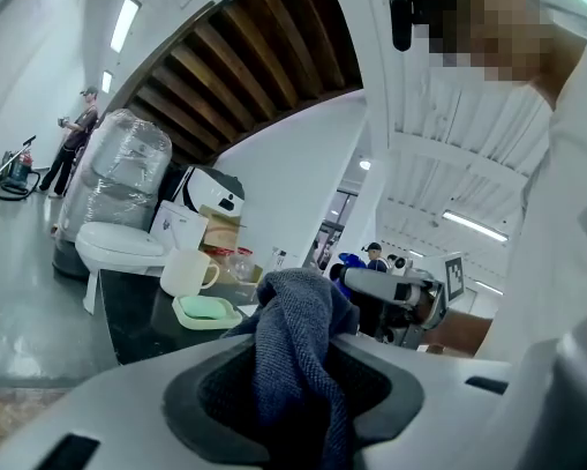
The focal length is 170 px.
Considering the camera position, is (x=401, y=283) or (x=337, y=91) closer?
(x=401, y=283)

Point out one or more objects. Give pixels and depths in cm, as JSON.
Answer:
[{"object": "dark blue knitted cloth", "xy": [292, 326], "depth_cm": 7.2}]

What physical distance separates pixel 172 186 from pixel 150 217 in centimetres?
47.9

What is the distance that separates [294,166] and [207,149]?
1.33 meters

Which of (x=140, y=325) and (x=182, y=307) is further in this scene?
(x=182, y=307)

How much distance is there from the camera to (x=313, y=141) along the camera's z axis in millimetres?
1626

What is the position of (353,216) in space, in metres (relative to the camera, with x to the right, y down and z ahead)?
(0.749, -0.237, 2.122)

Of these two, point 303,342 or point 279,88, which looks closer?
point 303,342

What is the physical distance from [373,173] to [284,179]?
4.277 ft

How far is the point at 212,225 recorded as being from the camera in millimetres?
1134

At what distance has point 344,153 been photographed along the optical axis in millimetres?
1465

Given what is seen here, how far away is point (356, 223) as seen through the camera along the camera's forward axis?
2.08m

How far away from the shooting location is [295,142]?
170.6 centimetres

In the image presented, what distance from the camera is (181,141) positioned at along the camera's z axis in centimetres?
181.7

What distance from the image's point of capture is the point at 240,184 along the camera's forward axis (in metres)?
1.54

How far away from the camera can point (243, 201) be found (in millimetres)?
1633

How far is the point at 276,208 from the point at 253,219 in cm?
25.6

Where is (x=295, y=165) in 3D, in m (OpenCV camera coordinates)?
(0.023, -0.666, 1.624)
